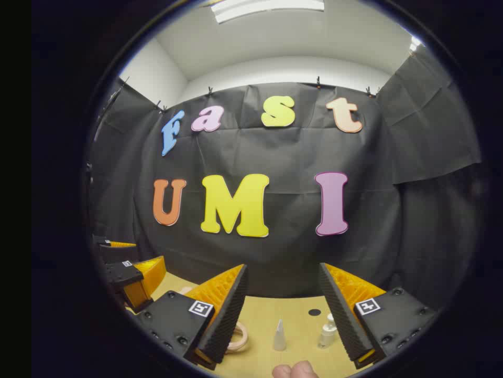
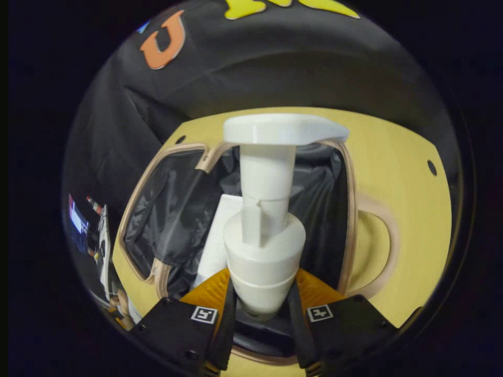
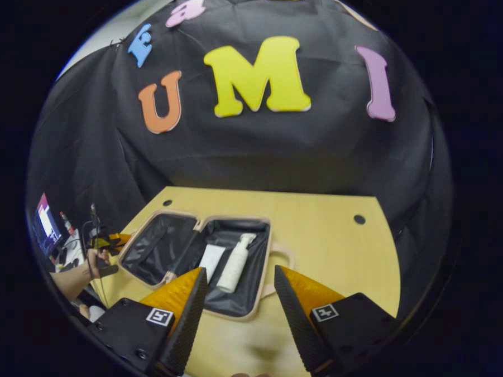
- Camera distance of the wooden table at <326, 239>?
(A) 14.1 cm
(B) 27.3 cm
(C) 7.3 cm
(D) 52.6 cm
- D
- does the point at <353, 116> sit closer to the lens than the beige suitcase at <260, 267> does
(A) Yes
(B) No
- B
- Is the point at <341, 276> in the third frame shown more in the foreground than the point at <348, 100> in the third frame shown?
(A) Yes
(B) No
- A
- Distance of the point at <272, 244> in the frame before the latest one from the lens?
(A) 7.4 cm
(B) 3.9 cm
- A
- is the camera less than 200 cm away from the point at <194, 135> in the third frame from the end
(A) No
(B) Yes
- B
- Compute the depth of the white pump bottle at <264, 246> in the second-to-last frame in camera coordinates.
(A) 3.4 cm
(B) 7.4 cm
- B
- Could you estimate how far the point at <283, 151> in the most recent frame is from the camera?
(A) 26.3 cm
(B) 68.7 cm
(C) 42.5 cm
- B
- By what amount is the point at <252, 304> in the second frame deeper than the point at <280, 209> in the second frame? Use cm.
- 2.2 cm
